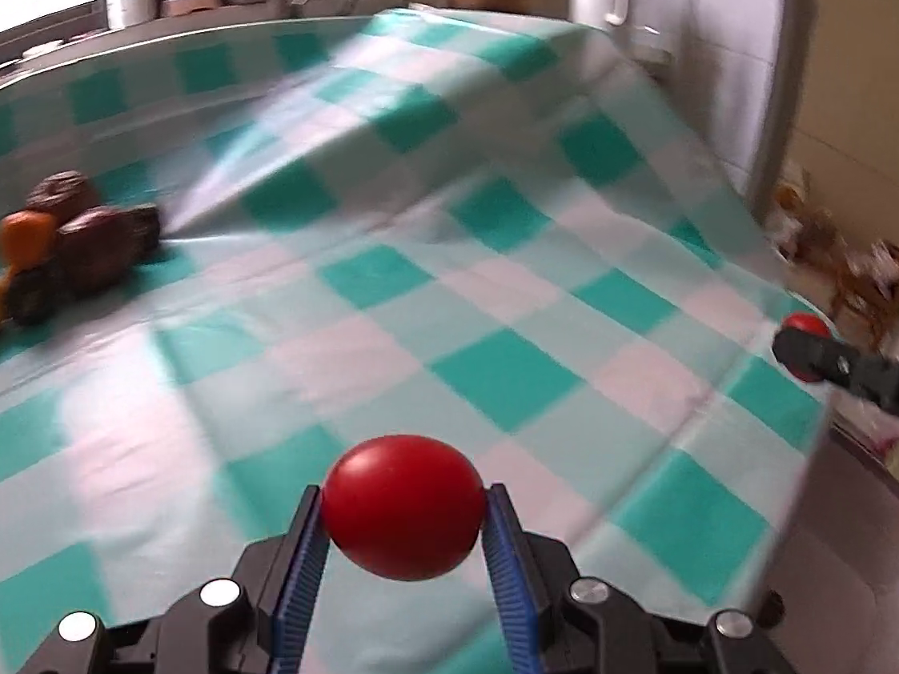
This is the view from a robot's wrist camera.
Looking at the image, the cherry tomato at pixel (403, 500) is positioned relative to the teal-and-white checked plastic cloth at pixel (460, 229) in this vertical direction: down.
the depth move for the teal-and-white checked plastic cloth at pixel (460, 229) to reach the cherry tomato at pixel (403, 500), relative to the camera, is closer
